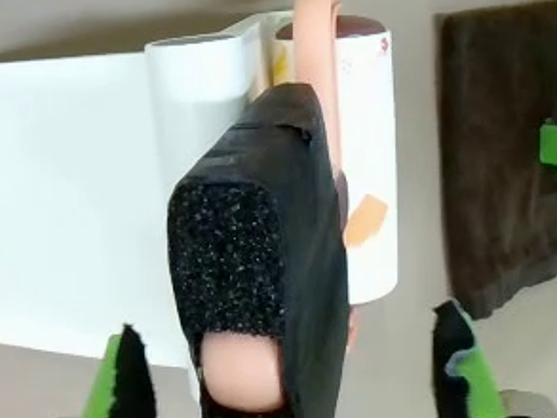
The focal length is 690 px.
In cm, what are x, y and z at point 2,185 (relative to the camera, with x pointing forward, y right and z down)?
(21.6, -9.1, -0.7)

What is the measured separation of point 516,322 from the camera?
0.42 m

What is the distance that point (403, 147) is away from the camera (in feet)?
1.09

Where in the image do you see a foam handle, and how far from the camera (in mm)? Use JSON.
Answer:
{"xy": [257, 234], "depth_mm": 114}

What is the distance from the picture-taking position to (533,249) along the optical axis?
0.39 m

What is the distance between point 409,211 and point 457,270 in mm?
51

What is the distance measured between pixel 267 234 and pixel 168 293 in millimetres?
102

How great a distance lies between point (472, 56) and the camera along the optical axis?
32.8cm

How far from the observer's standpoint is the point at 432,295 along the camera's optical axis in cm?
36.8

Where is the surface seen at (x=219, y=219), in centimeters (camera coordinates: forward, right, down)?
(11.4, -1.0, 0.2)

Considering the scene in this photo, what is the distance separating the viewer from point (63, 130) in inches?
7.95

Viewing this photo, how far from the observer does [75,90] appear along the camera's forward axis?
19.6cm

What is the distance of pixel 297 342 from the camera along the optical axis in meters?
0.13

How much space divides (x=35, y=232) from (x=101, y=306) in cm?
3.3

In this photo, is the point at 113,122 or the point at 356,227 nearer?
the point at 113,122

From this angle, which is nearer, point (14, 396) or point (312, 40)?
point (312, 40)

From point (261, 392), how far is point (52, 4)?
16.7 cm

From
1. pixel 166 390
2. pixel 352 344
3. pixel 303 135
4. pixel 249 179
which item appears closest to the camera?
pixel 249 179
